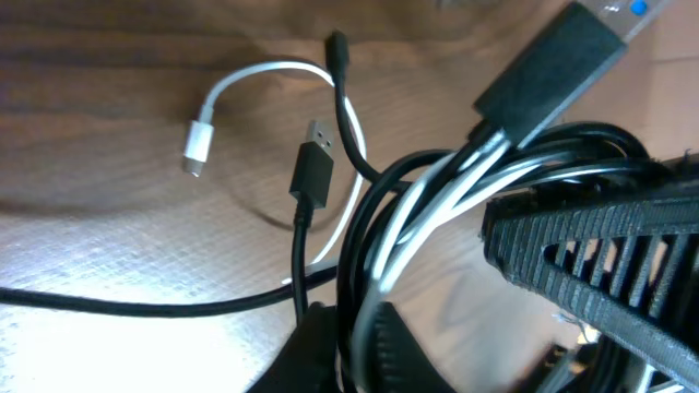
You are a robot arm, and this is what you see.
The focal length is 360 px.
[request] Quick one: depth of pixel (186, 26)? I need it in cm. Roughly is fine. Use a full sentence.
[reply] The depth of pixel (186, 26) is 15 cm.
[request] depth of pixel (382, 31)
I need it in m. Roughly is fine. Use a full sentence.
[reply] Measured from the camera, pixel (382, 31) is 0.22 m away.
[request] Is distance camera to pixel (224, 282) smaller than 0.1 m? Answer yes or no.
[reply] No.
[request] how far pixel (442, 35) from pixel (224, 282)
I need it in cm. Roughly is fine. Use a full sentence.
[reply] From pixel (442, 35) to pixel (224, 282) it is 22 cm.
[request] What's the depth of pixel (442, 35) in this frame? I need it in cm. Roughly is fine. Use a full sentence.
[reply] The camera sees pixel (442, 35) at a depth of 26 cm.
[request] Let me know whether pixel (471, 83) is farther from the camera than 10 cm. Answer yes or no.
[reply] Yes.
